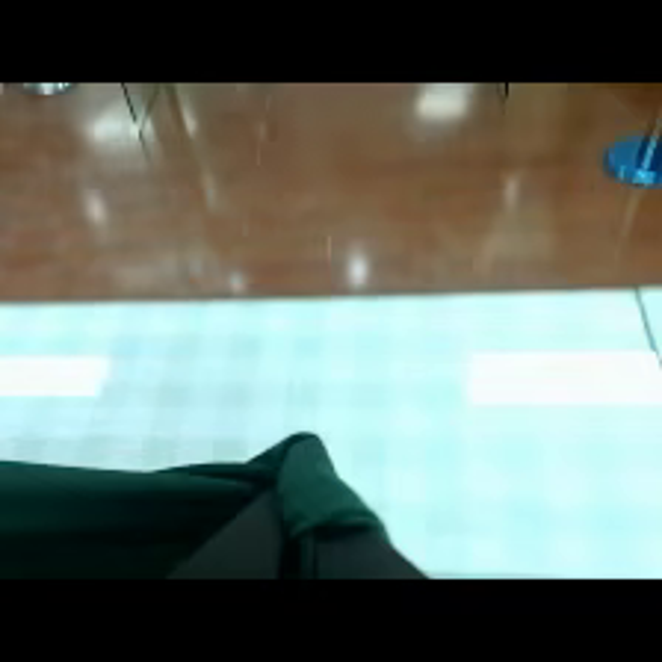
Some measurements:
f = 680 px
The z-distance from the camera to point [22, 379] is 859mm.
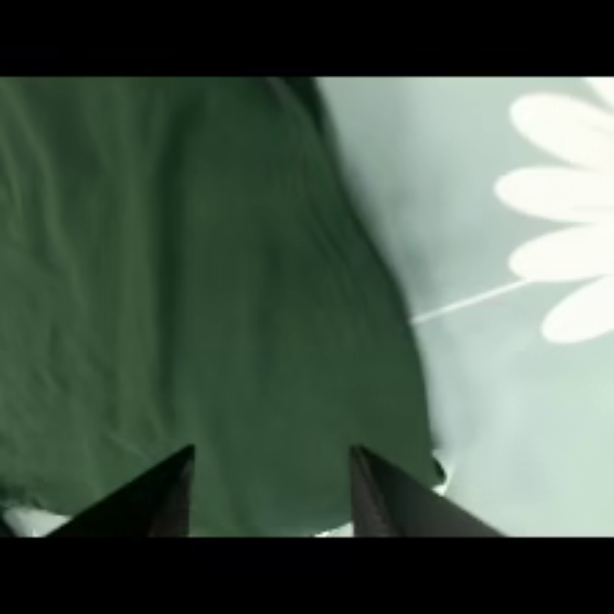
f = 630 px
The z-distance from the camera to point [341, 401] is 237mm.
